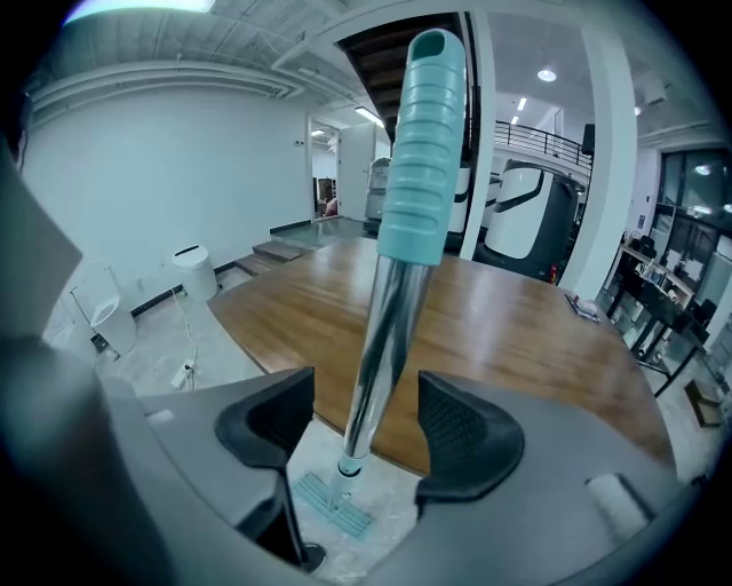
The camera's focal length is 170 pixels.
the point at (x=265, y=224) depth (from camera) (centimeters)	245
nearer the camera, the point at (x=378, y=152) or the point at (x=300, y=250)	point at (x=300, y=250)
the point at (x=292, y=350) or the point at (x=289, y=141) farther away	point at (x=289, y=141)
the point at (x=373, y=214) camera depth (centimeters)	243
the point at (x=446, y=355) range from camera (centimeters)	22
